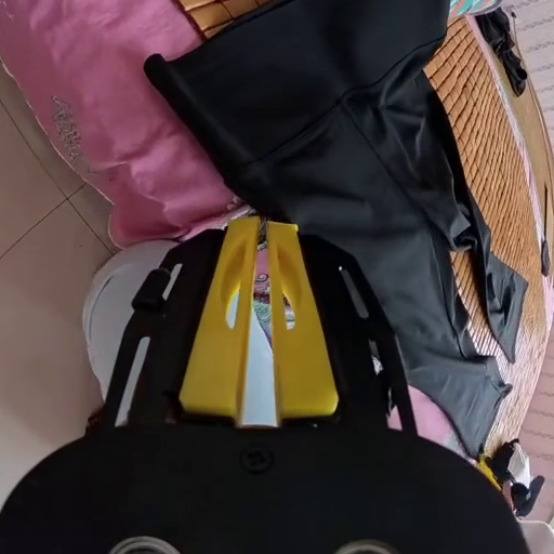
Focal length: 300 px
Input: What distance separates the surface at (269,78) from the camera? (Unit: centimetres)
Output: It's about 24.8cm away.
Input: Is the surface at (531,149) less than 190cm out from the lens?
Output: Yes.
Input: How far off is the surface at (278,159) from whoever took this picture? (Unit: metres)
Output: Close to 0.273m.
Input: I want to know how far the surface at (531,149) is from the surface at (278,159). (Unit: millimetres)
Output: It's about 1451mm.
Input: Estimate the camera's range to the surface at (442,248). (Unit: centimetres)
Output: Roughly 43.0cm.
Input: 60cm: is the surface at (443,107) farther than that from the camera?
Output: No.
